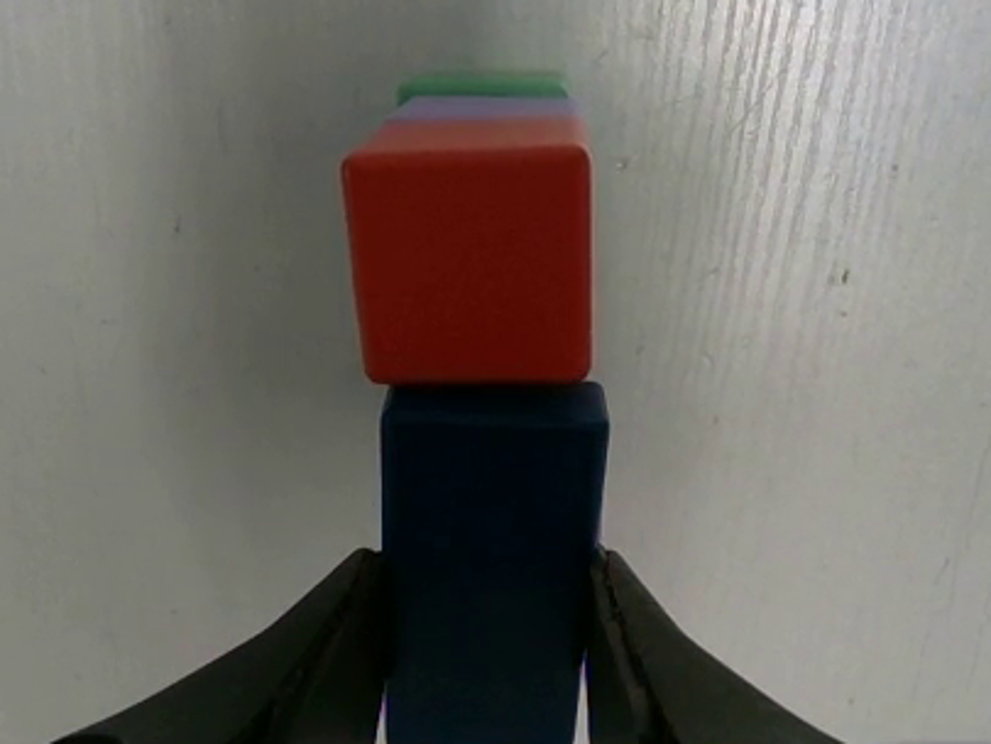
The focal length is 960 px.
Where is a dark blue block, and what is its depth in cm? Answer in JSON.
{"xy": [493, 471], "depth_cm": 12.8}
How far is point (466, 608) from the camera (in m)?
0.138
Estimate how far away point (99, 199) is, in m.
0.205
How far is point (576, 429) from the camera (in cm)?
12.5
